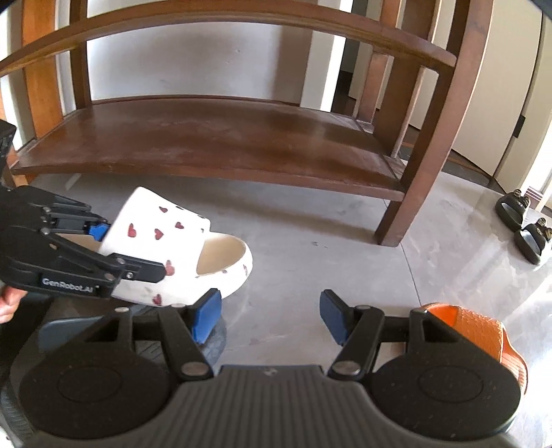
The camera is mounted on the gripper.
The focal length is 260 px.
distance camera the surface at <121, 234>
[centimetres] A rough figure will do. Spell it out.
nineteen centimetres

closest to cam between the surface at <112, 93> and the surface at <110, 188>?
the surface at <110, 188>

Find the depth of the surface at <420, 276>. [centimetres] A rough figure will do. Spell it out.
thirty-three centimetres

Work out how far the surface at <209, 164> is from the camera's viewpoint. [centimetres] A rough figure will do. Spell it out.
twenty-eight centimetres

